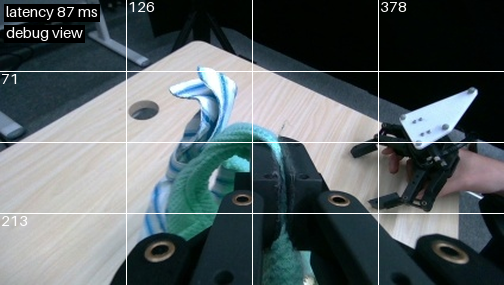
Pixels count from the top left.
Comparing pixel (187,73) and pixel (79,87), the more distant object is pixel (79,87).
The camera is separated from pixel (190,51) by 0.568 m.
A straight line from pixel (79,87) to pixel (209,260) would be 1.641 m long.
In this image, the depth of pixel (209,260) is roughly 0.051 m.
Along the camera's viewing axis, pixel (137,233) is 0.309 m out.
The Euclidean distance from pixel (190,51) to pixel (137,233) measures 0.404 m.
